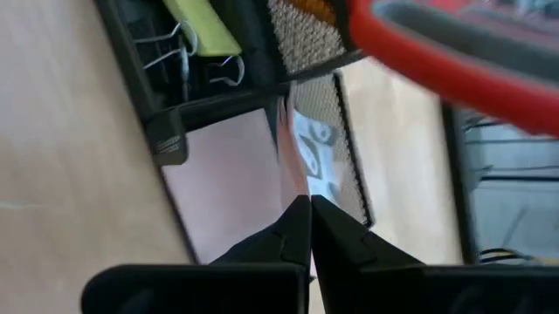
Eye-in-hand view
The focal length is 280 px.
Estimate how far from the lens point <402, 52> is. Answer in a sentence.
The distance between the lens and point <402, 52> is 3.0 in.
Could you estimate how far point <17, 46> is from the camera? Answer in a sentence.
The distance between the lens and point <17, 46> is 4.1 in.
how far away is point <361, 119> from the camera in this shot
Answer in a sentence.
Point <361, 119> is at a depth of 9.8 in.
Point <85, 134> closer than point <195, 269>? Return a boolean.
False
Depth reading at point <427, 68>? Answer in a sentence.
Point <427, 68> lies at roughly 2.8 in from the camera.
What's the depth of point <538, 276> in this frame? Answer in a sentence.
The distance between the lens and point <538, 276> is 1.3 in.
